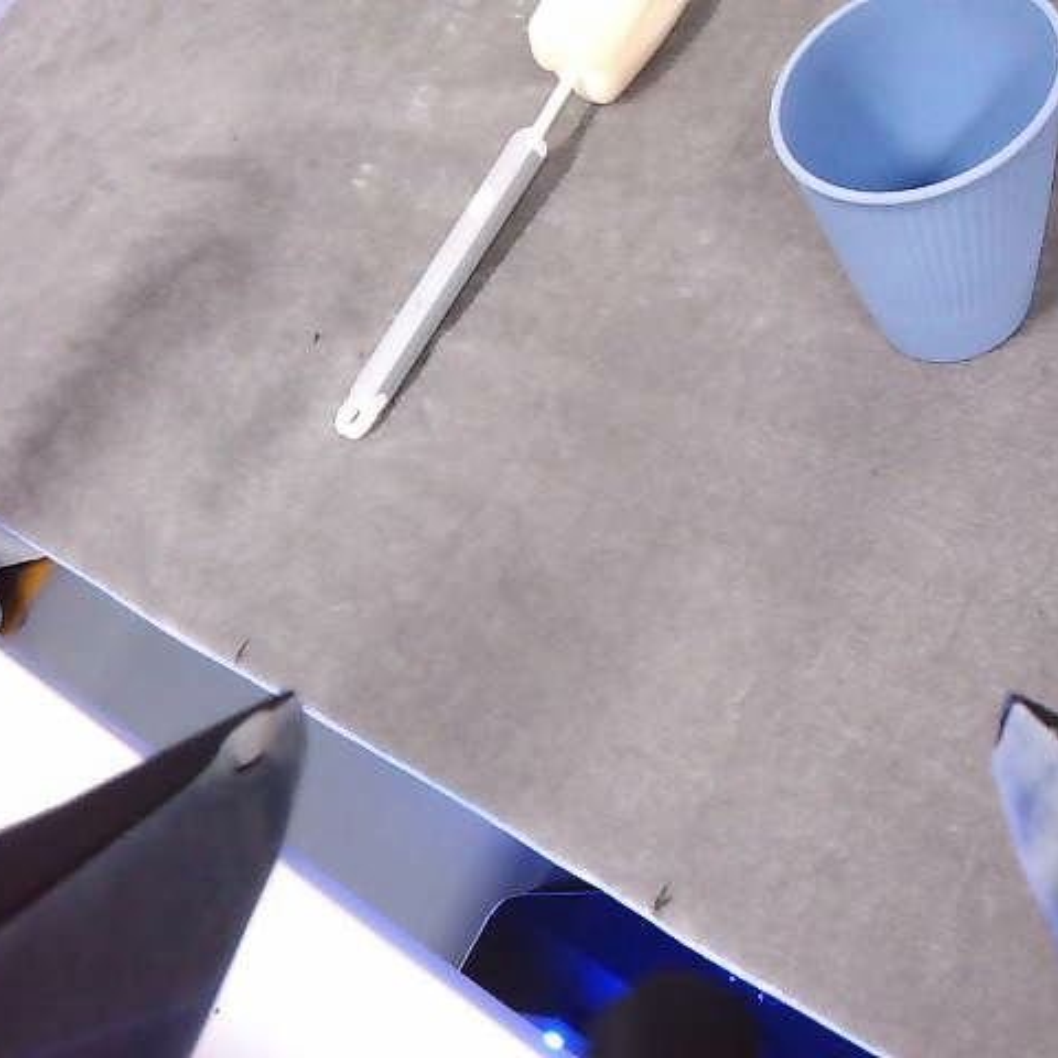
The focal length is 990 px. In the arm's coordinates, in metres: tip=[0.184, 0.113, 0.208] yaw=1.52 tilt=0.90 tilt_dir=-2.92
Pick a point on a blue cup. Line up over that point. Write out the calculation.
Blue cup: pixel (915, 109)
Where the gripper would land: (860, 904)
Error right in the image ≈ 0.049 m
Error up in the image ≈ 0.233 m
Image right, in the arm's axes = (cos(yaw), sin(yaw)) = (cos(1.52), sin(1.52)) = (0.051, 0.999)
Image up, in the arm's axes = (-sin(yaw), cos(yaw)) = (-0.999, 0.051)
Move = error right × image right + error up × image up = 0.049 × (0.051, 0.999) + 0.233 × (-0.999, 0.051) = (-0.230, 0.061) m
Target = tip + move = (0.184, 0.113) + (-0.230, 0.061) = (-0.046, 0.174) m
Length of the move = √((-0.230)² + 0.061²) = 0.238 m
Lined up before the move (within 0.02 m)? 0.238 ≥ 0.02, so no
